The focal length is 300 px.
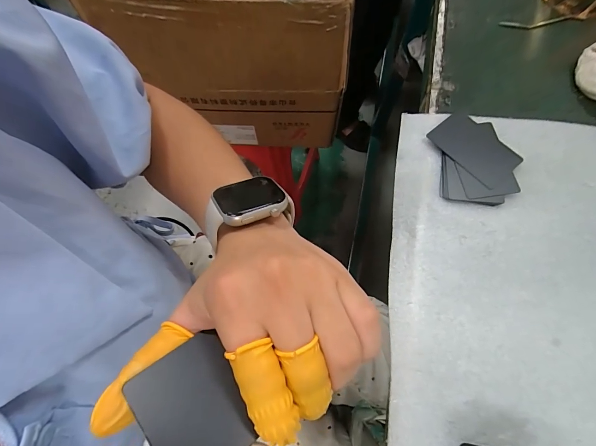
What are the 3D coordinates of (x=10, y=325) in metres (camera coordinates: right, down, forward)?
(-0.131, 0.047, 0.137)

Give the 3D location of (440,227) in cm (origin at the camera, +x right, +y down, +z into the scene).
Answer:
(13.7, 0.4, 29.0)

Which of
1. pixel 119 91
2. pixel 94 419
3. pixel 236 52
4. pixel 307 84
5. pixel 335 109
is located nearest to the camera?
pixel 94 419

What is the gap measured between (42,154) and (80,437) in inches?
6.46

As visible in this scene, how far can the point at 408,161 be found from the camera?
323 millimetres

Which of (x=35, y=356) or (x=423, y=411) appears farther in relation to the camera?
(x=423, y=411)

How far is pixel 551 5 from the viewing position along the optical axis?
39.2cm

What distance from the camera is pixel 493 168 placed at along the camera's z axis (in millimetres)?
304

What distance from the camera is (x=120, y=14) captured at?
0.431 metres

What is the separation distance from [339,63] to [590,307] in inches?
17.72

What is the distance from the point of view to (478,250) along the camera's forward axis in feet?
0.912

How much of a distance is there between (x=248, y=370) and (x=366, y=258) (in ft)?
2.722

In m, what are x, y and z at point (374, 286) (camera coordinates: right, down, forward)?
(0.223, 0.187, 0.881)

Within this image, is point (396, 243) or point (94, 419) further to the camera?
point (396, 243)

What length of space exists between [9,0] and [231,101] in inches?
17.17

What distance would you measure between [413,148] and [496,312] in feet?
0.581

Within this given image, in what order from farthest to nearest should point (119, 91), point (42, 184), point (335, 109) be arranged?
point (335, 109)
point (119, 91)
point (42, 184)

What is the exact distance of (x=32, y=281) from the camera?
15.1 centimetres

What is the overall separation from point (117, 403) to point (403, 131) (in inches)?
13.19

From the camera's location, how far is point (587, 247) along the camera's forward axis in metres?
0.281

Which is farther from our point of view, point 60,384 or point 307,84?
point 307,84

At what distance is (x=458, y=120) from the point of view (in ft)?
1.073

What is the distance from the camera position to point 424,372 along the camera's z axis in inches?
9.58
